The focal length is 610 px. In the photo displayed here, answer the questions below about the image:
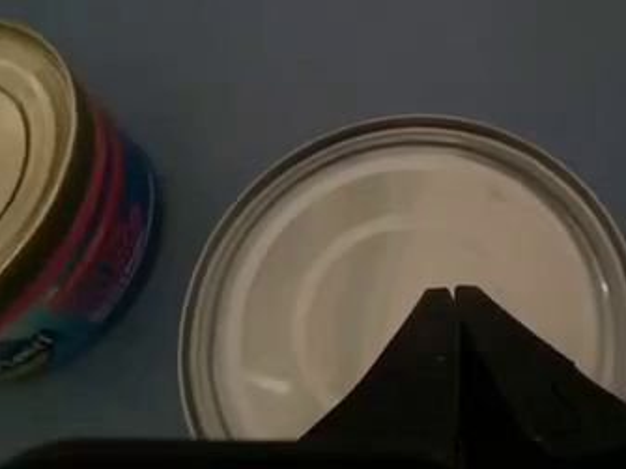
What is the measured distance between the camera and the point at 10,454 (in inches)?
6.06

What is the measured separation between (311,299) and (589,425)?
2.78 inches

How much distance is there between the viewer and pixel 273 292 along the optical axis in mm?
124

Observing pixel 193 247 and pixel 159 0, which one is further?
pixel 159 0

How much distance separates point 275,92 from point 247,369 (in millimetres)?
83

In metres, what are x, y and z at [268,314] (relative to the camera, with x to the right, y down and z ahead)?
(-0.008, 0.016, 0.123)

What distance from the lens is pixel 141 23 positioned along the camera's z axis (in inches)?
7.80

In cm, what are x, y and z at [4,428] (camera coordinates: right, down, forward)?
(-7.3, 4.6, 15.7)

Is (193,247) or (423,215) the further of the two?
(193,247)

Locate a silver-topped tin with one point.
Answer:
[415, 277]

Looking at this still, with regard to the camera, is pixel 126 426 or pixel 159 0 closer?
pixel 126 426

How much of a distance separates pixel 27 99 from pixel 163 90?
47mm

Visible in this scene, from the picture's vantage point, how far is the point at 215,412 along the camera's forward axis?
0.387 feet

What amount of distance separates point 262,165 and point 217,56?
42 millimetres

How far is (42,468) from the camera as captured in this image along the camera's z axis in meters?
0.04

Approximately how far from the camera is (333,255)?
0.408 ft

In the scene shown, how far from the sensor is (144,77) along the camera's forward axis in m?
0.19

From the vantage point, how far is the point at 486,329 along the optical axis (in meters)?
0.09
